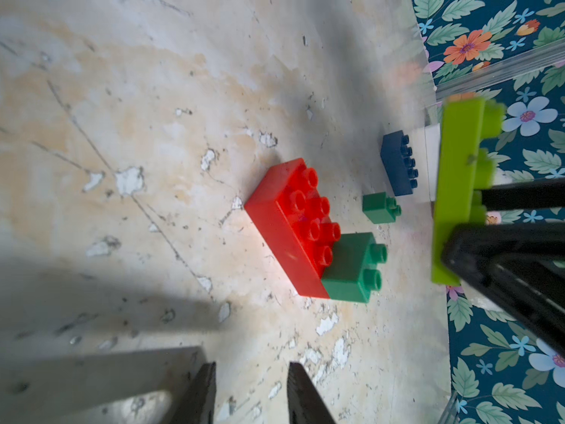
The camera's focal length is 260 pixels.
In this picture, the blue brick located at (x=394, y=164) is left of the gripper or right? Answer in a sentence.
To bring the tool in line with the blue brick located at (x=394, y=164), nudge it right.
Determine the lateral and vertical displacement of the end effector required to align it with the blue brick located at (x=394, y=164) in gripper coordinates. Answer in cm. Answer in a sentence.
To center the blue brick located at (x=394, y=164) on the tool axis, the gripper moves 15.4 cm right and 2.3 cm up.
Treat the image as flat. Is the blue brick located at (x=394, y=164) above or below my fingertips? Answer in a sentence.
The blue brick located at (x=394, y=164) appears above the fingertips in the image.
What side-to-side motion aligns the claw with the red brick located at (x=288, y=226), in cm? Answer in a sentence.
The lateral move that lines the hand up with the red brick located at (x=288, y=226) is 1.5 cm right.
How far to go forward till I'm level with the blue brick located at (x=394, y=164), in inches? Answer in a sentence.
The along-axis distance from the fingertips to the blue brick located at (x=394, y=164) works out to 8.6 in.
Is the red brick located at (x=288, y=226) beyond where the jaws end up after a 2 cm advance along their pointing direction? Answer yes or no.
Yes
